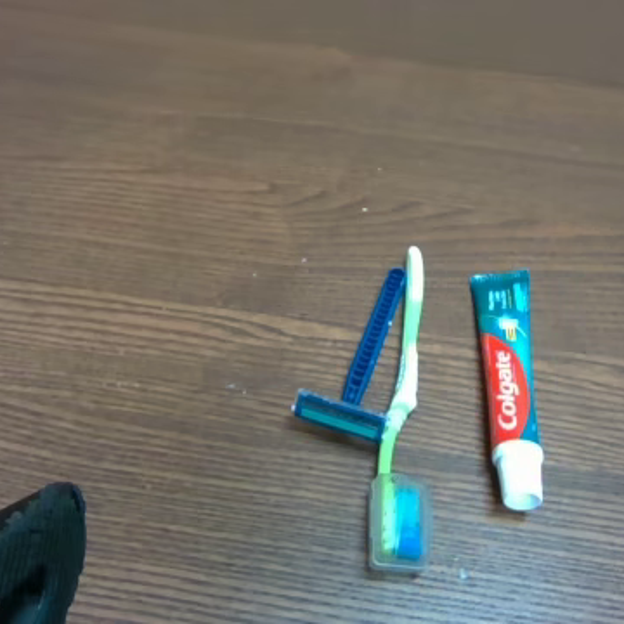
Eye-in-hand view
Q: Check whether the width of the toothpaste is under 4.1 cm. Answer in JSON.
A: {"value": true}
